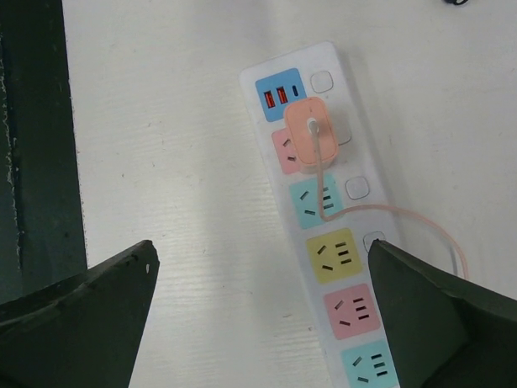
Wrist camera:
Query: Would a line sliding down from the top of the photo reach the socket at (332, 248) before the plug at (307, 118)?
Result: No.
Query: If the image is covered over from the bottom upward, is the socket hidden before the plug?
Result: Yes.
